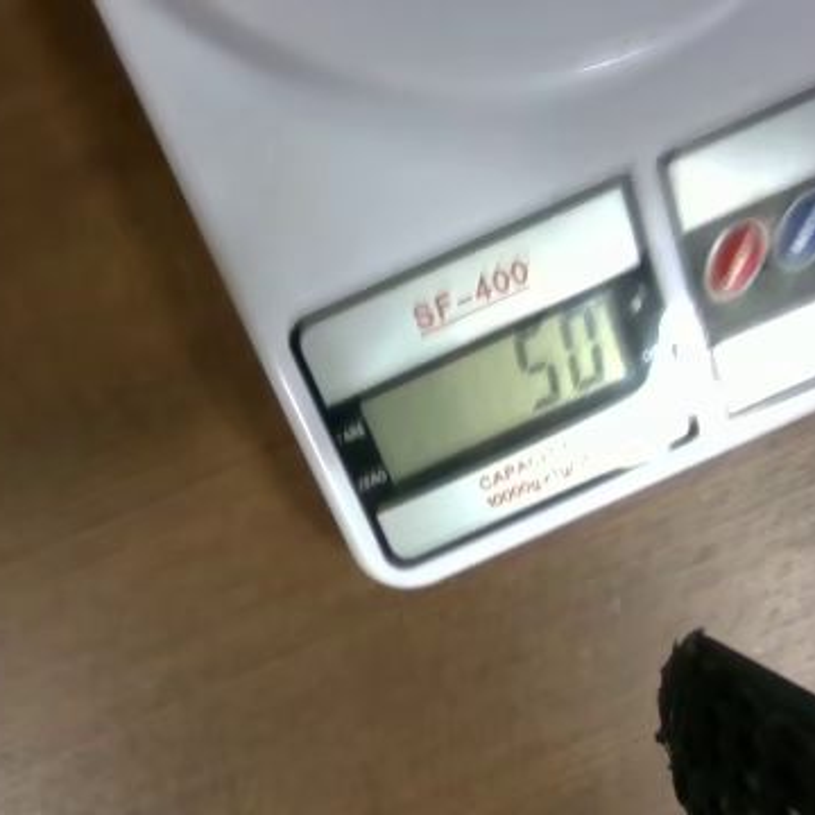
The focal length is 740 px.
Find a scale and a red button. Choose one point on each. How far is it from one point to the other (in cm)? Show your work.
Scale: pixel (598, 225), depth: about 13.6 cm
Red button: pixel (741, 250), depth: about 14.1 cm
Offset in the image plane: about 3.0 cm
Depth offset = 14.1 - 13.6 = 0.5 cm
Straight-line distance = sqrt(offset in the image plane^2 + depth offset^2) = sqrt(3.0^2 + 0.5^2) = 3.0 cm
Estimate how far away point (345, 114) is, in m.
0.126
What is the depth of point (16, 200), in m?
0.149
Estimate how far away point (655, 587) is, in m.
0.173
